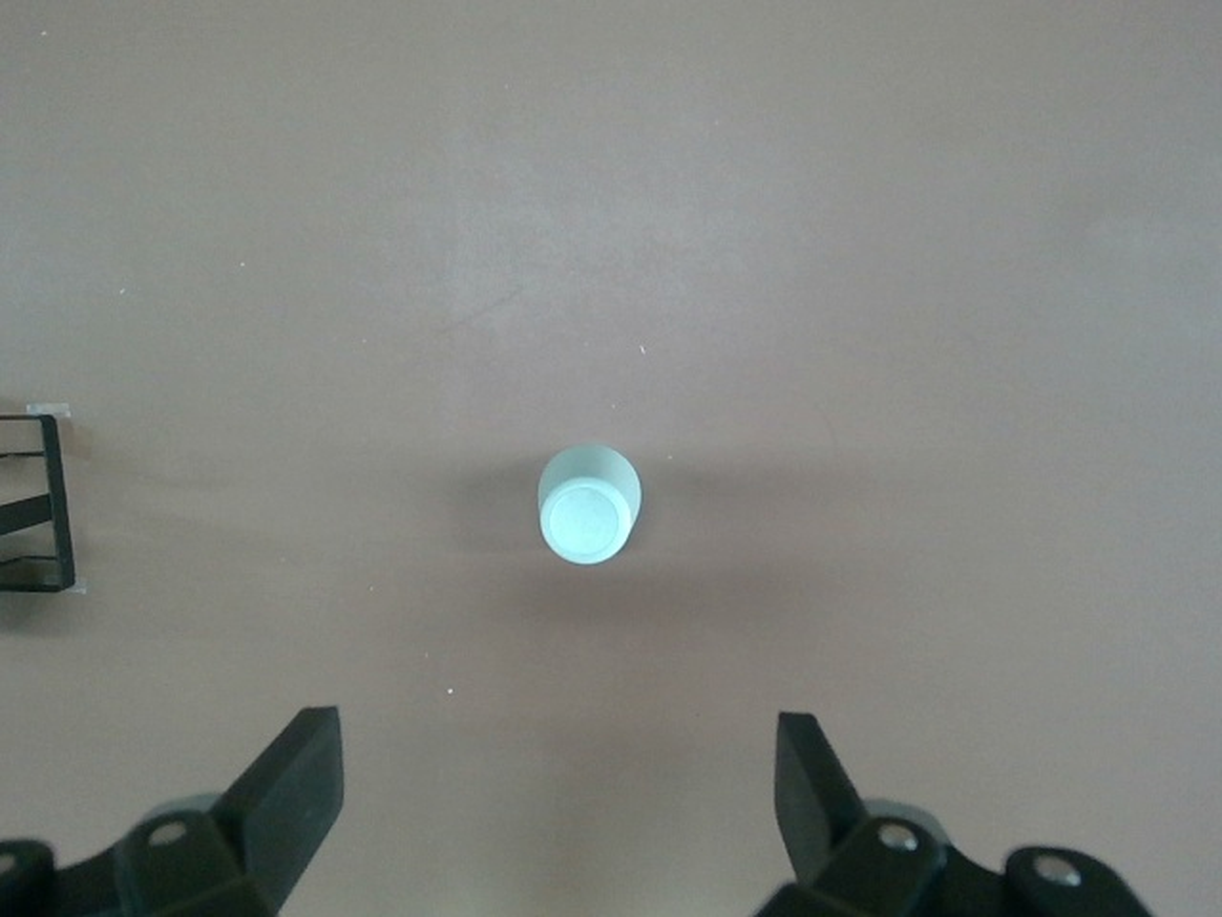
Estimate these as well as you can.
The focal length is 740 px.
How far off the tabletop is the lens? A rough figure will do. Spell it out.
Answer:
fifty-three centimetres
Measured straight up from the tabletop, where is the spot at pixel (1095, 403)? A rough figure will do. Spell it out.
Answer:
zero centimetres
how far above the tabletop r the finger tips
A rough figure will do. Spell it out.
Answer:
thirty-eight centimetres
